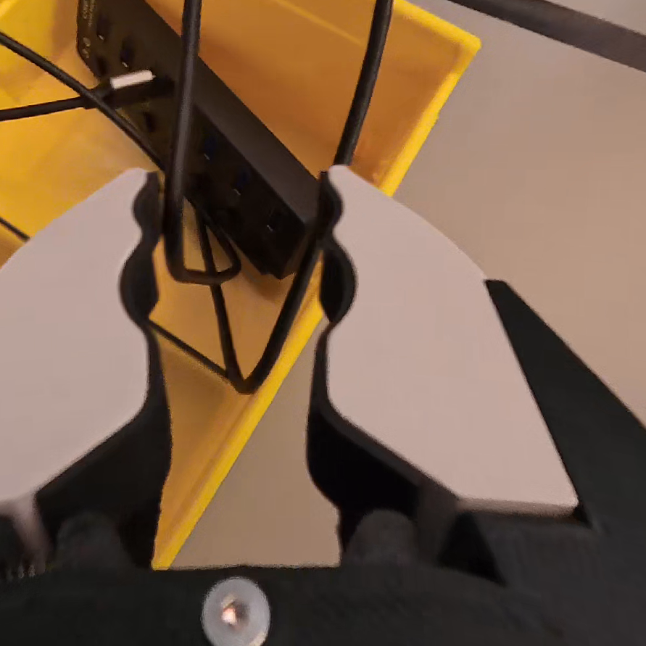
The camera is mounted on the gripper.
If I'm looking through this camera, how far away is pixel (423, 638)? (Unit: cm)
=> Approximately 5.7 centimeters.
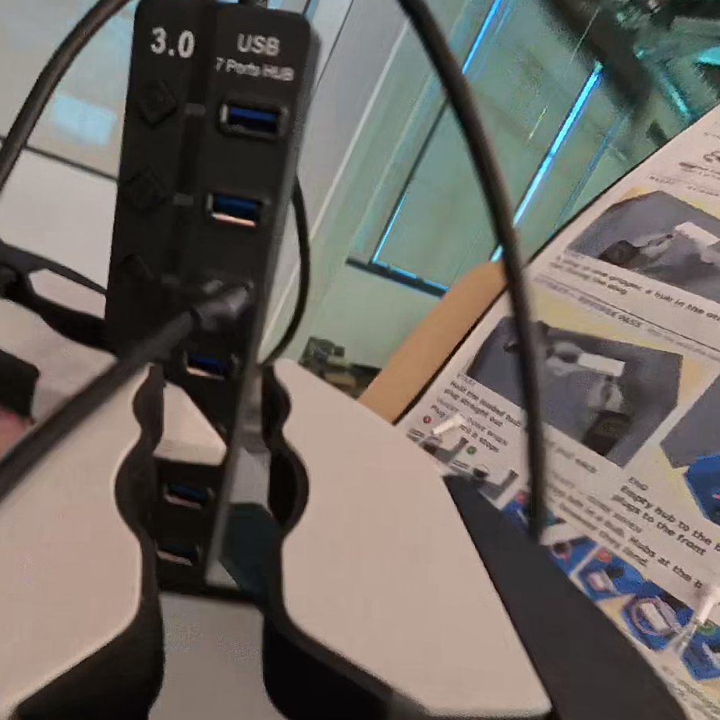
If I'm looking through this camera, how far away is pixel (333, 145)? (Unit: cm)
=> Approximately 348.3 centimeters.
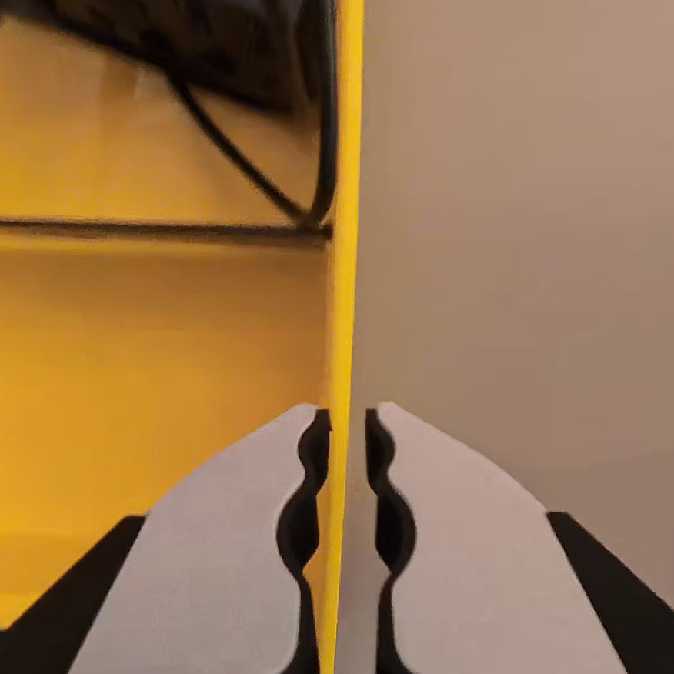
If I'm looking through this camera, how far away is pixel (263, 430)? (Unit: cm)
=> Approximately 11.7 centimeters.
